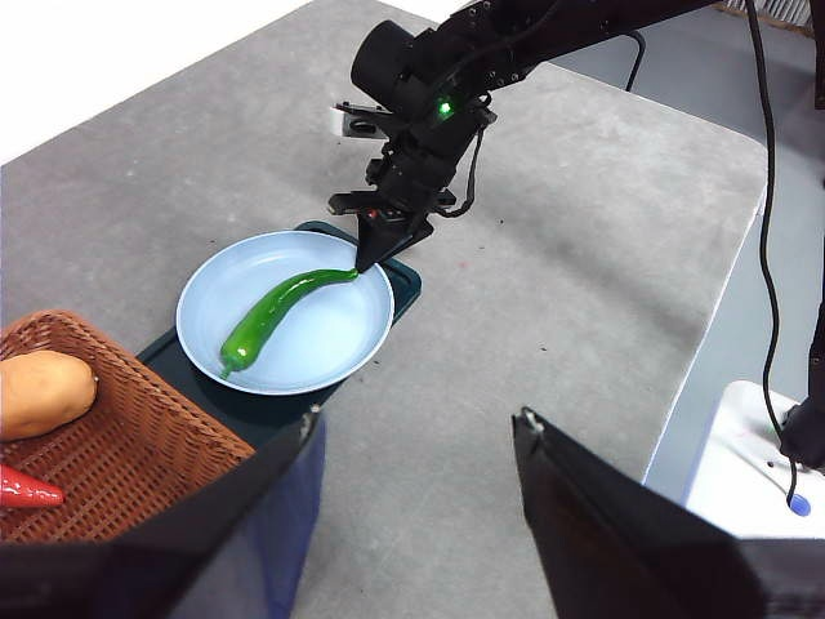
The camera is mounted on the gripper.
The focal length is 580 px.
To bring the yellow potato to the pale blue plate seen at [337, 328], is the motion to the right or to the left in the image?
right
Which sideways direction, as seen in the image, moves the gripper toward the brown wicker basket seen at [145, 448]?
left
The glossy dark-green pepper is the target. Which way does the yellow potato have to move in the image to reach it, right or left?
right
